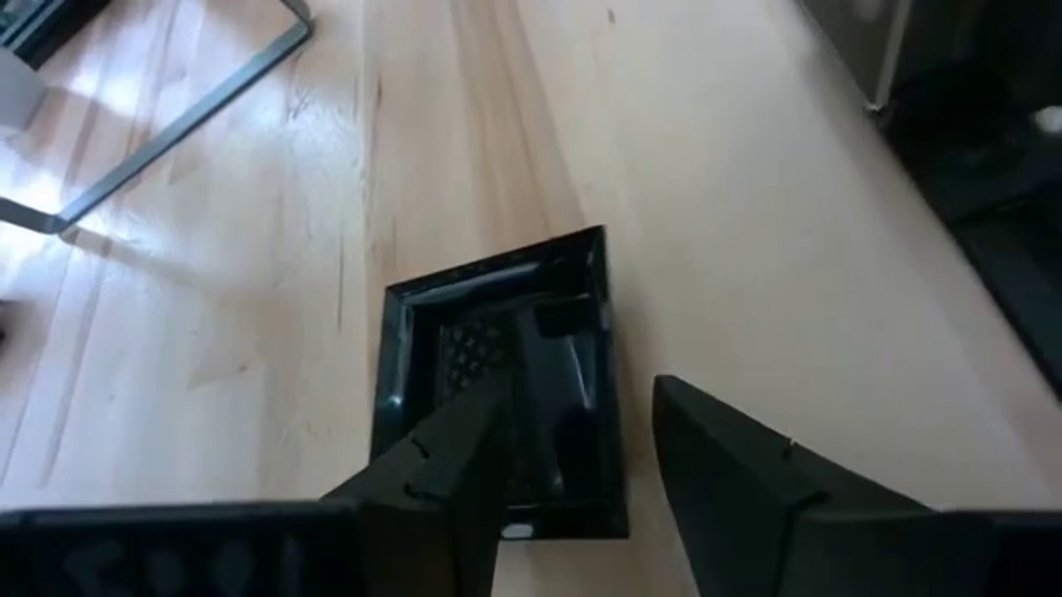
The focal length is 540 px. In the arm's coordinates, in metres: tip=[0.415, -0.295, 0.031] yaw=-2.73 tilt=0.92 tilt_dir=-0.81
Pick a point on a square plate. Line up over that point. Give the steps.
Square plate: pixel (558, 378)
Spot straight below the gripper: (585, 397)
Offset right in the image: about -0.004 m
Offset up in the image: about 0.004 m
Image right, in the arm's axes = (cos(yaw), sin(yaw)) = (cos(-2.73), sin(-2.73)) = (-0.916, -0.400)
Image up, in the arm's axes = (-sin(yaw), cos(yaw)) = (0.400, -0.916)
Move = offset right * image right + offset up * image up = -0.004 * (-0.916, -0.400) + 0.004 * (0.400, -0.916) = (0.005, -0.002) m
Target = tip + move = (0.415, -0.295) + (0.005, -0.002) = (0.420, -0.297) m
Length of the move = sqrt(0.005^2 + (-0.002)^2) = 0.005 m
Lined up before the move (within 0.02 m)? 0.005 < 0.02, so yes
